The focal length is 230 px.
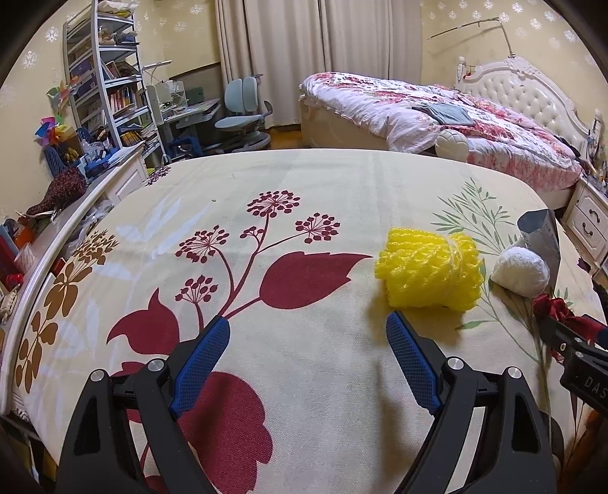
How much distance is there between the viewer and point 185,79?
5.915 feet

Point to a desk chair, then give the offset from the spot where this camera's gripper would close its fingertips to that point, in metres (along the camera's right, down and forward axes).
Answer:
(243, 110), offset (-0.628, -1.499, 1.846)

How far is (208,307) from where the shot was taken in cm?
15.7

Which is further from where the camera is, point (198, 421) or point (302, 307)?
point (302, 307)

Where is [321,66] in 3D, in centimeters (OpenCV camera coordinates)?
(18.0, -214.9, 200.5)

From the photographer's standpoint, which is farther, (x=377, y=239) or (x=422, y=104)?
(x=422, y=104)

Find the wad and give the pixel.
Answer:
(521,269)

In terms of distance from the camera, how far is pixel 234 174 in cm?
31.2

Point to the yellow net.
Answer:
(429,272)

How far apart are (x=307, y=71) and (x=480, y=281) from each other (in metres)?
2.840

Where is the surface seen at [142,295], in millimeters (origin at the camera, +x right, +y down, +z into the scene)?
(-144, 36, 168)

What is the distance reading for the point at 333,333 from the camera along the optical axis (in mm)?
137

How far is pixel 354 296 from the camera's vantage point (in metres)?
0.156

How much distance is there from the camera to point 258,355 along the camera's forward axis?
0.429ft

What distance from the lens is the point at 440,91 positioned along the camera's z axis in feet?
4.956

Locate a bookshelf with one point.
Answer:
(110,87)

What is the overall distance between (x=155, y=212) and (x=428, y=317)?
1.075 feet

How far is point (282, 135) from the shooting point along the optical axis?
93.57 inches

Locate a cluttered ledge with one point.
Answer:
(57,212)

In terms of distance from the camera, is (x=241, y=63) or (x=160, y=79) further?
(x=241, y=63)

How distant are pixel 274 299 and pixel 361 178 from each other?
19.0 centimetres

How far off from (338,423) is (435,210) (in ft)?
0.712
